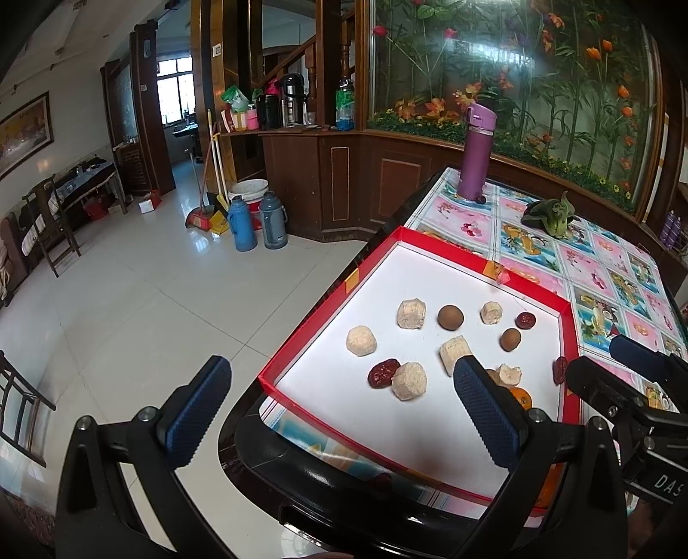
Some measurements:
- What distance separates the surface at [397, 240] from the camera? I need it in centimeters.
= 33.9
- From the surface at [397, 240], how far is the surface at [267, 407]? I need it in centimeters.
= 25.4
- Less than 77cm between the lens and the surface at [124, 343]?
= No
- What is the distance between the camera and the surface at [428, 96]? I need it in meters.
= 1.069
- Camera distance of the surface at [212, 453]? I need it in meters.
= 0.745
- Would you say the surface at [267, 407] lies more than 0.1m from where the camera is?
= Yes
